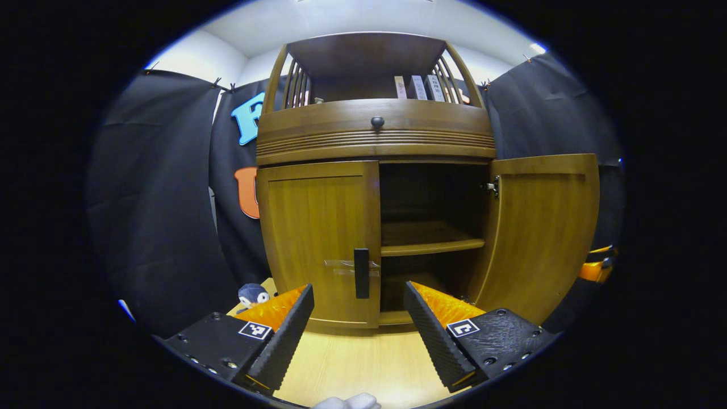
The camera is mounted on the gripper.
farther of the spot at pixel (429, 144) and the spot at pixel (394, 268)	spot at pixel (394, 268)
depth reading for the spot at pixel (211, 220) (cm)	72.2
the spot at pixel (385, 124) z-depth (cm)	33.5
range to the spot at pixel (295, 243) (cm)	38.4
the spot at pixel (229, 176) depth estimate (cm)	77.7
est. distance the spot at pixel (394, 268) to the spot at pixel (229, 176) (cm)	98.7
camera depth of the spot at pixel (309, 112) (cm)	33.9
